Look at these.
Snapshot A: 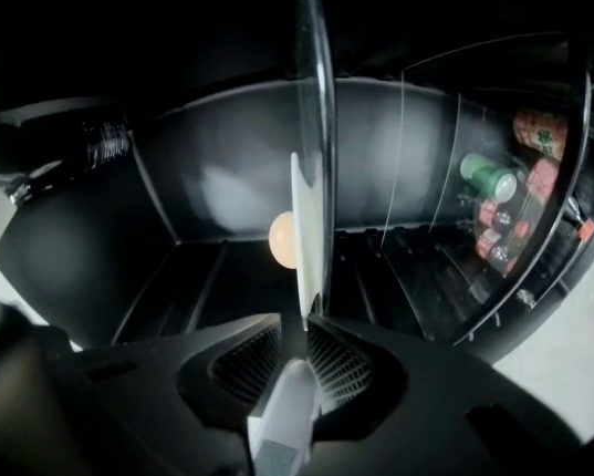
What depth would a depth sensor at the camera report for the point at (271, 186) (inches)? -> About 11.4 inches
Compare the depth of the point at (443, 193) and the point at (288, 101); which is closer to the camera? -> The point at (288, 101)
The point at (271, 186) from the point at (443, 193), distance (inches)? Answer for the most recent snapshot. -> About 14.4 inches
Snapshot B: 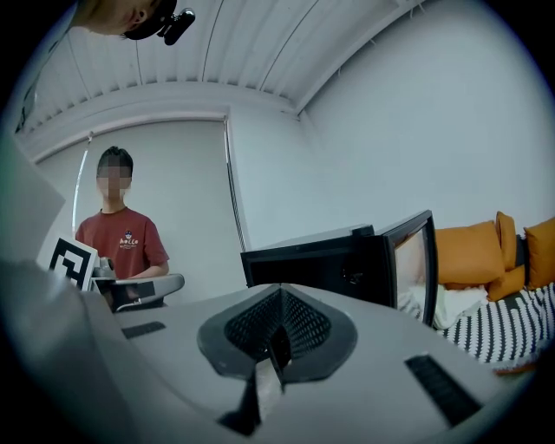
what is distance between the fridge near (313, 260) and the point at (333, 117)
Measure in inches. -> About 68.1 inches
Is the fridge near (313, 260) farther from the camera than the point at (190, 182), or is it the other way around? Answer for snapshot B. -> The point at (190, 182)
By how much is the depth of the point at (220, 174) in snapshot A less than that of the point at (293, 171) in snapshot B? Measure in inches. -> 42.6 inches
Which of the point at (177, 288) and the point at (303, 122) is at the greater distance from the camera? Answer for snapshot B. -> The point at (303, 122)
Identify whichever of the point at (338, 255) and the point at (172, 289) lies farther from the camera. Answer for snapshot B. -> The point at (338, 255)
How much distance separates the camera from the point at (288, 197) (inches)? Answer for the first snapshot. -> About 11.9 inches
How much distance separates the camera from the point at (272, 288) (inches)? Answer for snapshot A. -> About 10.2 inches
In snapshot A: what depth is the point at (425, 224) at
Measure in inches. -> About 13.5 inches
